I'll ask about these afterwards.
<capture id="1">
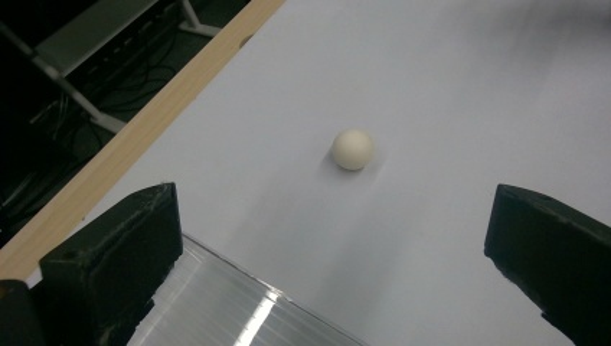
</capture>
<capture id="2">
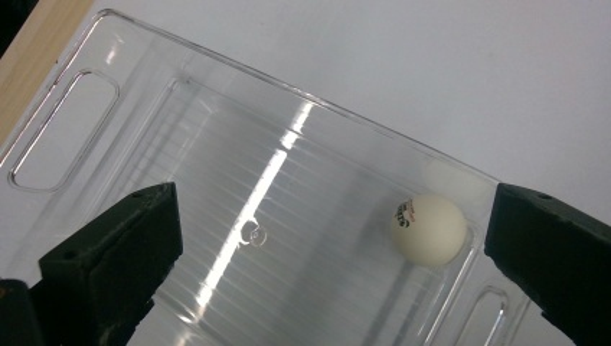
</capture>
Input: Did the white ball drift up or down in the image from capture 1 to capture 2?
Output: Down.
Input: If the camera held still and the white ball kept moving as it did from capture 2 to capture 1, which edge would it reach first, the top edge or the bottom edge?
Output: The top edge.
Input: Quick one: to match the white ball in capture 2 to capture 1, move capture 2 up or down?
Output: Up.
